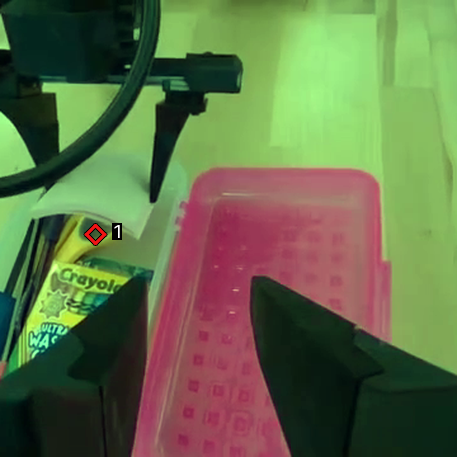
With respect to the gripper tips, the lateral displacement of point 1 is 0.071 meters left.
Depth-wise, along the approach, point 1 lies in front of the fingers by 0.218 meters.
